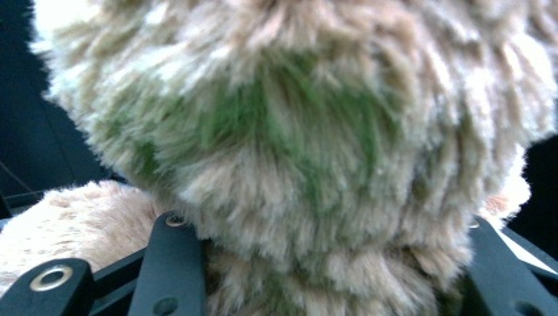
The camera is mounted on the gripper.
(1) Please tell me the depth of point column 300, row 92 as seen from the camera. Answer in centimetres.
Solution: 5.0 cm
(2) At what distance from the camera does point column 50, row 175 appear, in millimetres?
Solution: 1352 mm
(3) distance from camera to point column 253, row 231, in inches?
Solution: 2.4 in
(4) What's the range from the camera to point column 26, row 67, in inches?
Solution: 47.4 in
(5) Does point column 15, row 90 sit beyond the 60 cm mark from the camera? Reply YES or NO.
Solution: YES
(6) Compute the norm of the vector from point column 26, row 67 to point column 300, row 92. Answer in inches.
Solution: 63.8 in
